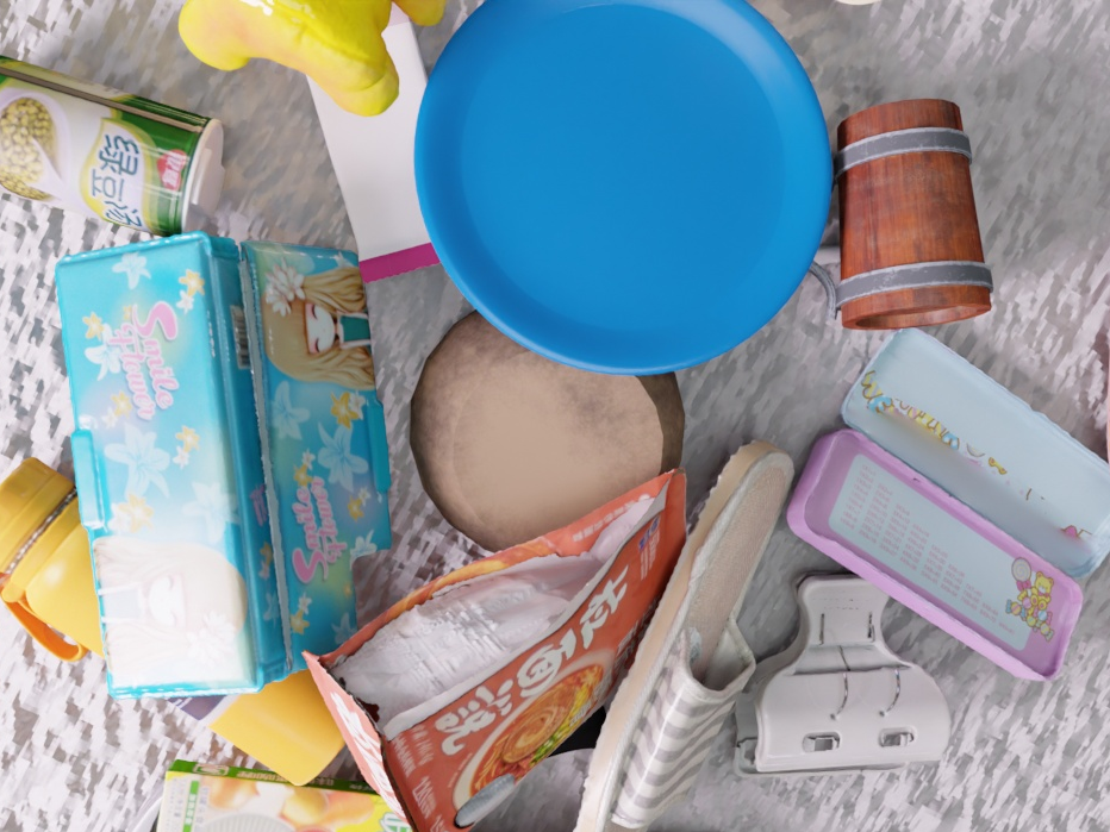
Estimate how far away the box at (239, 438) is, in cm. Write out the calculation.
Opposite edges: (221, 237), (221, 695)
Physical size ≈ 23.6 cm
Size in the image = 695 − 237 = 458 px
Focal length ≈ 1090 px
Distance from the camera = focal length × physical size / size in the image = 1090 × 23.6 / 458 = 56.2 cm
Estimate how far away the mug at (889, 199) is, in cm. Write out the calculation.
Opposite edges: (900, 100), (900, 329)
Physical size ≈ 12.8 cm
Size in the image = 329 − 100 = 229 px
Distance from the camera = focal length × physical size / size in the image = 1090 × 12.8 / 229 = 60.9 cm
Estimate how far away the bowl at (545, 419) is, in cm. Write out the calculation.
Opposite edges: (409, 431), (684, 431)
Physical size ≈ 15.6 cm
Size in the image = 684 − 409 = 275 px
Distance from the camera = focal length × physical size / size in the image = 1090 × 15.6 / 275 = 61.8 cm
